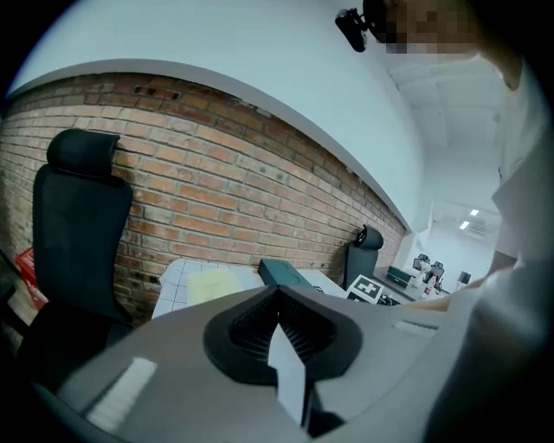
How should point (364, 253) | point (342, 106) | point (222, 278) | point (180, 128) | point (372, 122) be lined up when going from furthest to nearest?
point (364, 253)
point (372, 122)
point (342, 106)
point (180, 128)
point (222, 278)

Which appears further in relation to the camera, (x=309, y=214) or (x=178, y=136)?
(x=309, y=214)

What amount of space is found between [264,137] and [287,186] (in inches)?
9.39

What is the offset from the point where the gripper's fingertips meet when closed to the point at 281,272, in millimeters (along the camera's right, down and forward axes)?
(14, 157, 406)

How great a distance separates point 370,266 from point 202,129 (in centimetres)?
138.7

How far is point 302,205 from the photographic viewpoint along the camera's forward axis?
0.65 m

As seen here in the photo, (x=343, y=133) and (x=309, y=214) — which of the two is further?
(x=309, y=214)

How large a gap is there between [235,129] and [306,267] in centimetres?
80.8

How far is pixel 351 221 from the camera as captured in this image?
2.836 ft

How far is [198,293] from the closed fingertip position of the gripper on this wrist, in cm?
24.6

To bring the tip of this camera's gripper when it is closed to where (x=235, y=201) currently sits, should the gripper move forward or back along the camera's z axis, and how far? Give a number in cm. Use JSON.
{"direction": "forward", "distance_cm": 39.8}

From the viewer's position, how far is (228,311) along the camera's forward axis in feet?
0.22

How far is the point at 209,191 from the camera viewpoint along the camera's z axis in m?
0.46

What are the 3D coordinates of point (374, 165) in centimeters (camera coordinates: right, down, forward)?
(58.9, -33.4, 64.6)

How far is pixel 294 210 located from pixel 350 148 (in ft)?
1.34

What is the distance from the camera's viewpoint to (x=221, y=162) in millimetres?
449

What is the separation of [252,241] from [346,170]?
70.1cm

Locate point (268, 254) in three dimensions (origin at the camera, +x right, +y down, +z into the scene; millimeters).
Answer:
(-38, 167, 630)

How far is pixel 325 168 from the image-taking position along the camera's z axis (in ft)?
2.15

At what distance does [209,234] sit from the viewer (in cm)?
49.1

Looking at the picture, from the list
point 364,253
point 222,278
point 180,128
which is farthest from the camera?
point 364,253

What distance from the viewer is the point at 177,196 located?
41.0 centimetres

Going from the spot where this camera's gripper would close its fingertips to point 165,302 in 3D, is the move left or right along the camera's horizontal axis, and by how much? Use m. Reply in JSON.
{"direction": "left", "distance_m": 0.296}

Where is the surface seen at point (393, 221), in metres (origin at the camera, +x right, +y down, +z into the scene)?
(1.429, 0.001, 1.286)

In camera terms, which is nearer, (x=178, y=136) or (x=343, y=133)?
(x=178, y=136)

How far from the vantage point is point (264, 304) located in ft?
0.28

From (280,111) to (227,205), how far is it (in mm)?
420
